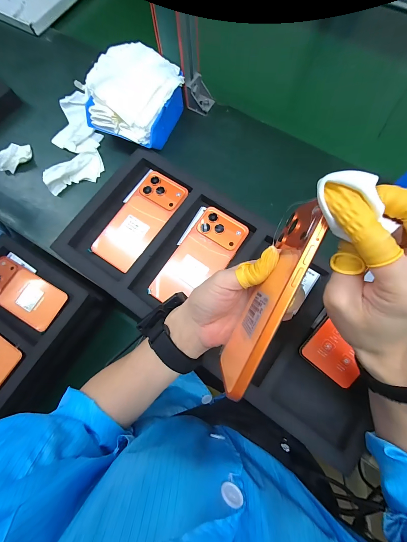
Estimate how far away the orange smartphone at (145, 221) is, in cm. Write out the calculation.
Opposite edges: (170, 179), (105, 261)
Actual size parallel to the image plane ~ 16.3 cm
Size in pixels = sqrt((170 - 105)**2 + (261 - 179)**2) = 105 px
Focal length ~ 250 px
Distance = focal length * actual size / size in pixels = 250 * 16.3 / 105 = 38.8 cm
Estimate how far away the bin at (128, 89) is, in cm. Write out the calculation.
Opposite edges: (140, 42), (140, 145)
Actual size parallel to the image plane ~ 17.2 cm
Size in pixels = 145 - 42 = 103 px
Distance = focal length * actual size / size in pixels = 250 * 17.2 / 103 = 41.7 cm
